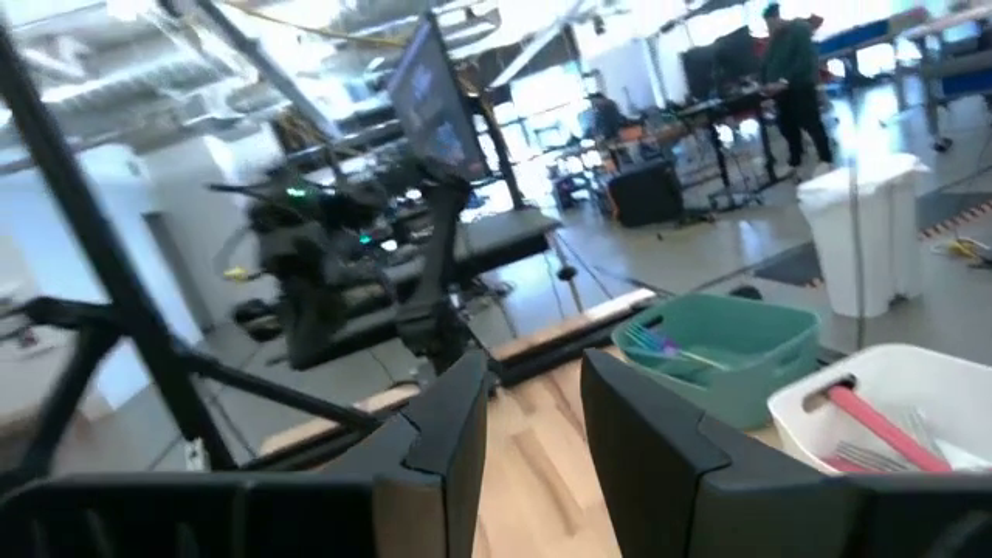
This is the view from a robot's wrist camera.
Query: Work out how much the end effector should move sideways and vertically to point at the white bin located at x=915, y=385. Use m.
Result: Right by 0.325m, down by 0.160m
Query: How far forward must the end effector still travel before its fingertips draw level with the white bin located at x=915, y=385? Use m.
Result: Approximately 0.246m
